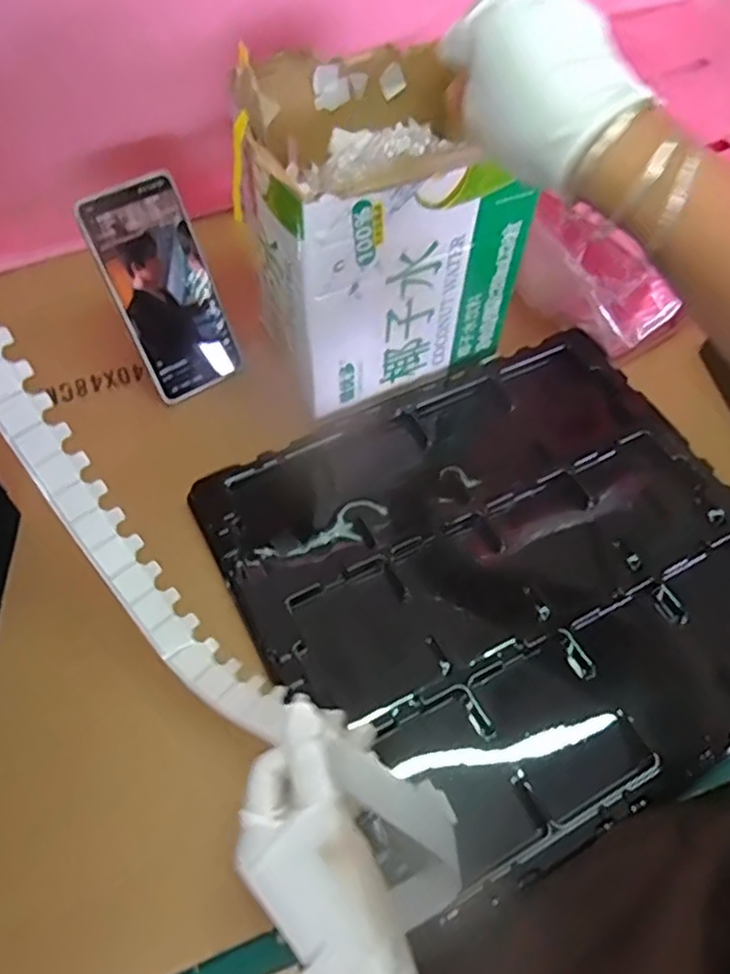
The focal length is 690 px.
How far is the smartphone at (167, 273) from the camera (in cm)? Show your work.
Opposite edges: (118, 186), (204, 389)
Real size across the line of sight: about 17.3 cm
Size in pixels = sqrt((204 - 118)^2 + (389 - 186)^2) = 220 px
Depth = focal length * real size / size in pixels = 690 * 17.3 / 220 = 54.3 cm
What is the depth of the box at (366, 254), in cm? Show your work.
Opposite edges: (388, 45), (388, 395)
Real size across the line of sight: about 26.3 cm
Size in pixels = 395 - 45 = 350 px
Depth = focal length * real size / size in pixels = 690 * 26.3 / 350 = 51.8 cm
